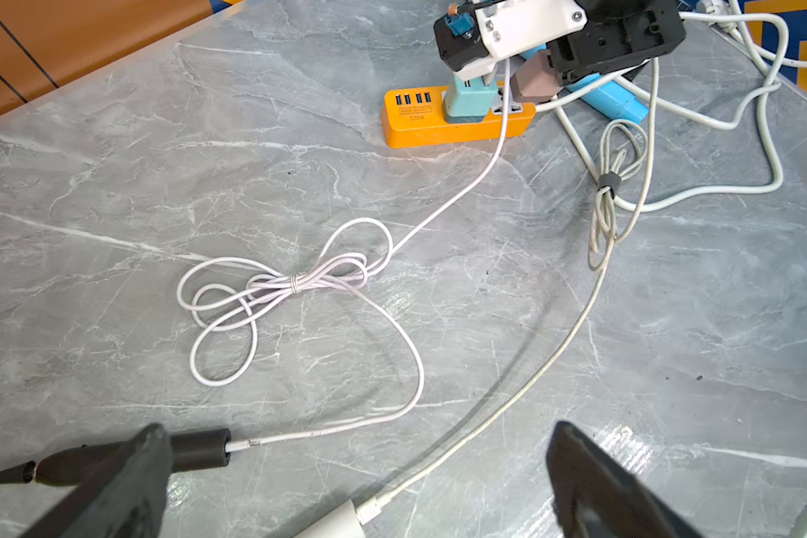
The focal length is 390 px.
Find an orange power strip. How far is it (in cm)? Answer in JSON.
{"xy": [414, 122], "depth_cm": 39.9}
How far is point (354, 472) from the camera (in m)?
0.308
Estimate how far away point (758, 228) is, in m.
0.409
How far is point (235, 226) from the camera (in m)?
0.379
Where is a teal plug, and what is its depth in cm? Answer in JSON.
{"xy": [468, 100], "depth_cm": 36.8}
